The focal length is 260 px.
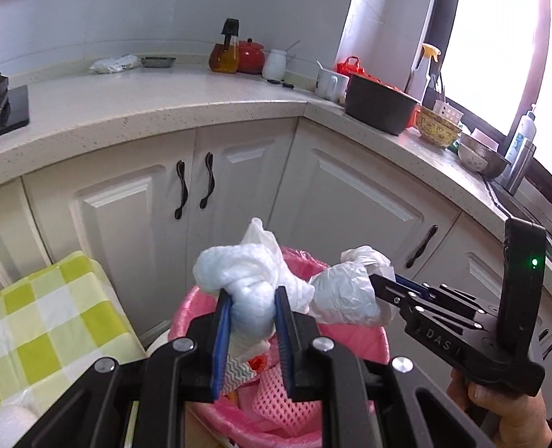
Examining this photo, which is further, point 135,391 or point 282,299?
point 282,299

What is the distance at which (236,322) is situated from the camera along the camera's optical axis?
4.43 inches

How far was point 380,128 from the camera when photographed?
53.2 cm

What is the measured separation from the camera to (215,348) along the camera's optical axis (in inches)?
2.97

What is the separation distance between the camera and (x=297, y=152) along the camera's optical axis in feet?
2.174

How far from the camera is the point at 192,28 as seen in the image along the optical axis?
746 millimetres

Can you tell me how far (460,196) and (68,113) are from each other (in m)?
0.671

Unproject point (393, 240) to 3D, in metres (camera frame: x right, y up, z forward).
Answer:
(0.280, -0.038, 0.579)

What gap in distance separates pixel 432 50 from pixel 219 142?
3.059 ft

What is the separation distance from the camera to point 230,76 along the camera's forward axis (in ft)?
2.204

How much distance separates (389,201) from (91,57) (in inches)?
37.53

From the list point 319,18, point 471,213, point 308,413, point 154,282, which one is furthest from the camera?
point 319,18

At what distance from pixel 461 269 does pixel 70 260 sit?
75.7 centimetres

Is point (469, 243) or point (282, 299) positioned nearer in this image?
point (282, 299)

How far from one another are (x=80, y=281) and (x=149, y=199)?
7.44 inches

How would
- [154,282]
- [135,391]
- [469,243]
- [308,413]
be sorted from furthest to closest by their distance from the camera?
[154,282]
[469,243]
[308,413]
[135,391]

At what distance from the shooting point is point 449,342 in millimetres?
121

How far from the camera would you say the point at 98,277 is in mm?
312

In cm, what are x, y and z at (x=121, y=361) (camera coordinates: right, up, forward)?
(-17.4, -15.8, 22.9)

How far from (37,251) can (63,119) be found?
0.201 m

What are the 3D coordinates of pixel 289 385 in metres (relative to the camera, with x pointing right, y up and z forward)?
(0.005, -0.047, 0.066)

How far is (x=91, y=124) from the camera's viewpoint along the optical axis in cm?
23.5

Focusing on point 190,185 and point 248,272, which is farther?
point 190,185
